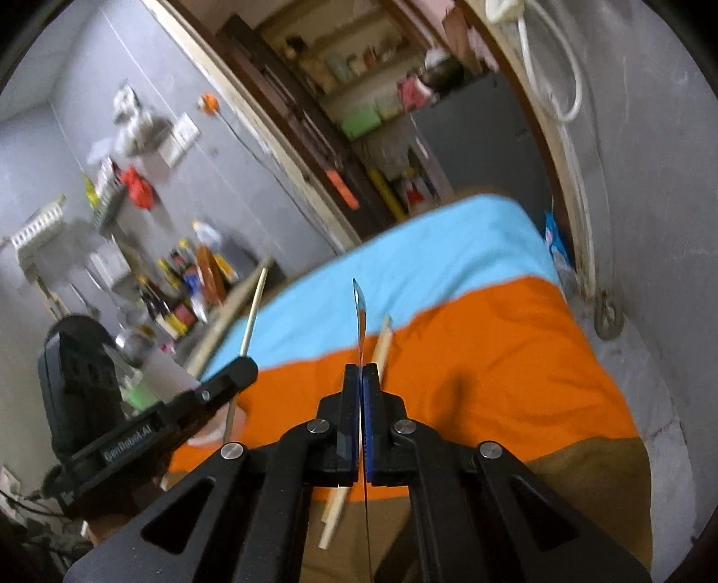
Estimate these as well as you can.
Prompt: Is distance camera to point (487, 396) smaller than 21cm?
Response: yes

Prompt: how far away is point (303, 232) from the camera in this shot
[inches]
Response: ~31.2in

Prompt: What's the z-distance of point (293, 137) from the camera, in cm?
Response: ~70.7cm

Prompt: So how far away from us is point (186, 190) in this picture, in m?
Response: ~0.721m

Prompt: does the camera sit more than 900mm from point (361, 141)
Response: yes

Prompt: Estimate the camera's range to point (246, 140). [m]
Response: ~0.626m

